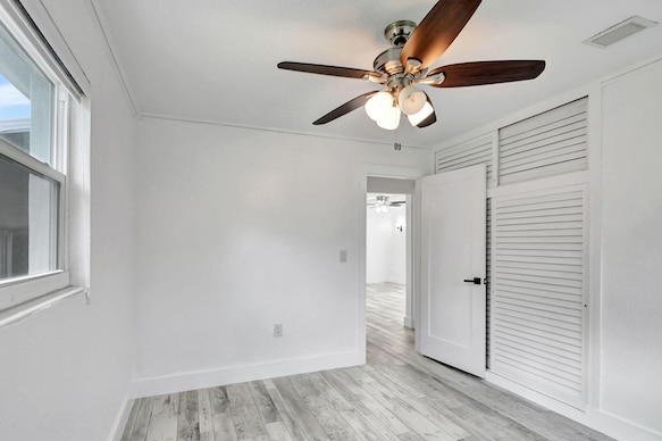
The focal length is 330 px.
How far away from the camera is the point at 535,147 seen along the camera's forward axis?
2.79 meters

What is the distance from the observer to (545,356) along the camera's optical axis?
8.60 feet

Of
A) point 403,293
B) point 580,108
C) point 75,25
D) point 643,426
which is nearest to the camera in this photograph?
point 75,25

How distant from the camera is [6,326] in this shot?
0.78 m

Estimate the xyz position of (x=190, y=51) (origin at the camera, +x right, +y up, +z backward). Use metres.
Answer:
(-0.81, 0.96, -1.89)

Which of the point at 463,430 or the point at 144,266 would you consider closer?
the point at 463,430

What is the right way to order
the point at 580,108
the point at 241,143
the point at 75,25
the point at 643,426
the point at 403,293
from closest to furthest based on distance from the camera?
the point at 75,25 → the point at 643,426 → the point at 580,108 → the point at 241,143 → the point at 403,293

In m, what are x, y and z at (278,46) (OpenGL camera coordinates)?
(-0.29, 0.96, -1.85)

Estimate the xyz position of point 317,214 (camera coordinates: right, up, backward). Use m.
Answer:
(-0.14, 0.06, -3.33)

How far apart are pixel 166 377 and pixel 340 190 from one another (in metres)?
2.29

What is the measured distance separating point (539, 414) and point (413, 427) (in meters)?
0.98

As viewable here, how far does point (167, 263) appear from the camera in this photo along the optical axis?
2.79 metres

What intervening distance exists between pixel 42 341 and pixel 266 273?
84.8 inches

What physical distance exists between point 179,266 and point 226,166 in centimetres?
97

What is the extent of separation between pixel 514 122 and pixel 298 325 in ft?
8.69

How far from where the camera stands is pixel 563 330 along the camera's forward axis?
2.51 meters

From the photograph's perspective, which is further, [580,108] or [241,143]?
[241,143]

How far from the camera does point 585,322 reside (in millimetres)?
2369

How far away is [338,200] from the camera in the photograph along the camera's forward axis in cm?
342

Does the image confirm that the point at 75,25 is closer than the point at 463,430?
Yes

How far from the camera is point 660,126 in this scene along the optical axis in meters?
2.07

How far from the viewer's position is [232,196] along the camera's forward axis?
302cm

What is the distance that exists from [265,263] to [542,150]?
2515 millimetres
